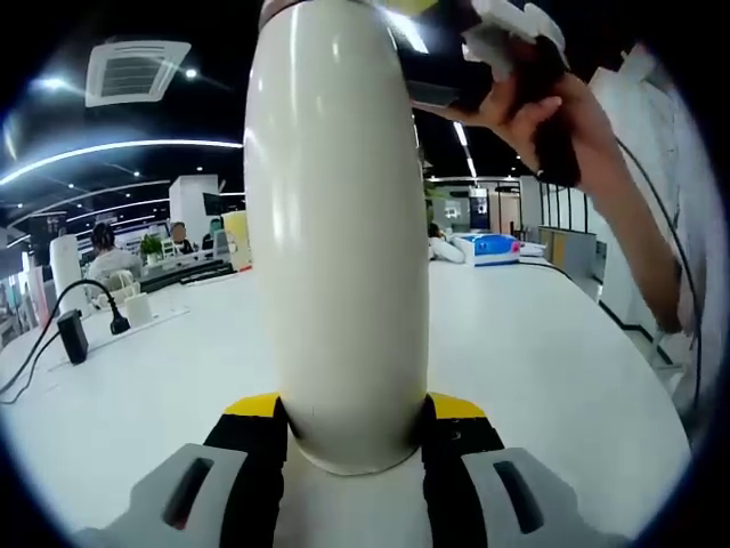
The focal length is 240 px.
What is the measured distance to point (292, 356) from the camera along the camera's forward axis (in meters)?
0.075

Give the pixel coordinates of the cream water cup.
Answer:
(338, 228)

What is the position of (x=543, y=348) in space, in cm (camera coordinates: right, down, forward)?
(15.8, 6.1, 17.1)

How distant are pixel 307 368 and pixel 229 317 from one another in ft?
0.875

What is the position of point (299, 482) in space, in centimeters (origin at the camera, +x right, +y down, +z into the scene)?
(-3.4, 9.7, 8.3)

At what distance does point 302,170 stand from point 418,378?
3.14 inches

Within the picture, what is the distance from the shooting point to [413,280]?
0.248ft

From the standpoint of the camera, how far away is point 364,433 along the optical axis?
78 millimetres

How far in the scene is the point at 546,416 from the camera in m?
0.099

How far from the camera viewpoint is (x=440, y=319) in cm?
27.3

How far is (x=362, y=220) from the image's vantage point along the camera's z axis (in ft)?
0.211

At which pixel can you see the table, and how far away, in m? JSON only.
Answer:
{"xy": [548, 344], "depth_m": 0.176}

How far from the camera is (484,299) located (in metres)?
0.314

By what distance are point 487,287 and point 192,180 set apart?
564.9cm

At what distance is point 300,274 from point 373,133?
0.047 m

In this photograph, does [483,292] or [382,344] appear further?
[483,292]

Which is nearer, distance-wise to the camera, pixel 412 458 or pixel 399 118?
pixel 399 118

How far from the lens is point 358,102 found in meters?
0.058

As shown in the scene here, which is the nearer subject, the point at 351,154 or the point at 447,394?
the point at 351,154
